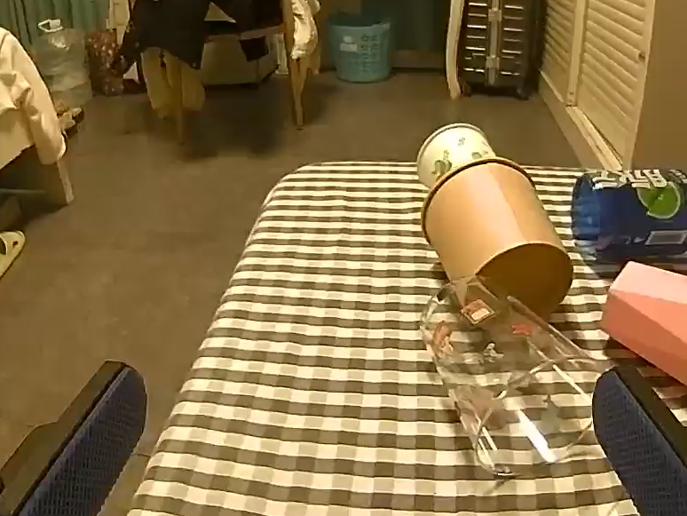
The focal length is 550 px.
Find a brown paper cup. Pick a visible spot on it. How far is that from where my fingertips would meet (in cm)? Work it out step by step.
Where the fingertips would meet: at (368, 354), depth ≈ 13.1 cm
Brown paper cup: at (489, 227), depth ≈ 32.8 cm
Ahead = object depth − fingertip depth = 32.8 − 13.1 = 19.7 cm
Right of the fingertips ≈ 7.3 cm
Down from the fingertips ≈ -2.5 cm
Total distance = √(ahead² + right² + down²) = √(19.7² + 7.3² + (-2.5)²) = 21.2 cm
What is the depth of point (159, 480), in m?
0.24
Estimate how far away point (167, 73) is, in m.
1.93
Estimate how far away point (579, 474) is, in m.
0.24
